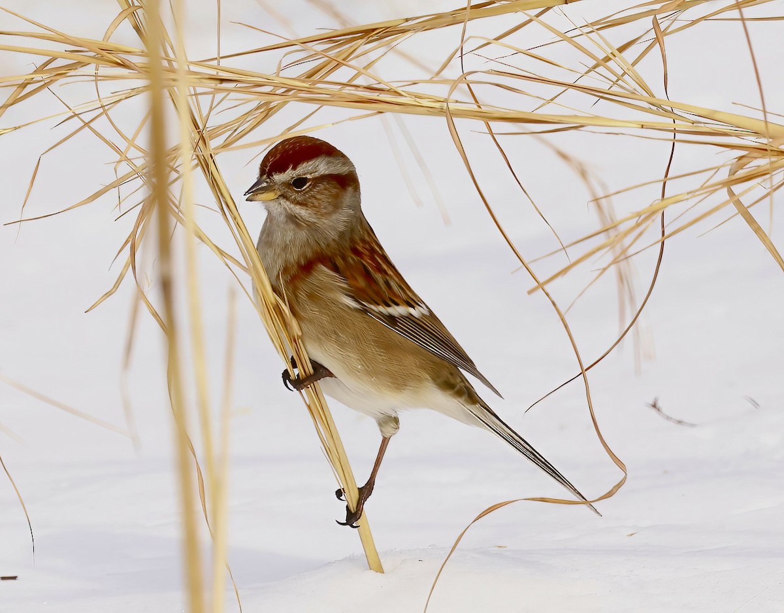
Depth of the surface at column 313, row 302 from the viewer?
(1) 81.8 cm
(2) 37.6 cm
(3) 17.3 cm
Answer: (2)
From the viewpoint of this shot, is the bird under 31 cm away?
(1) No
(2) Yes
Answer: (1)
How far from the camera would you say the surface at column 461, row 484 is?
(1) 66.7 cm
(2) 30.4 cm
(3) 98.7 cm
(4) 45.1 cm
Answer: (4)
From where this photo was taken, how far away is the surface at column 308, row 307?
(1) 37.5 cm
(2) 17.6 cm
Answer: (1)
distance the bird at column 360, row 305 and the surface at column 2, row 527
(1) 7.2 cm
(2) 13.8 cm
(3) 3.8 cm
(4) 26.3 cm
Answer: (2)
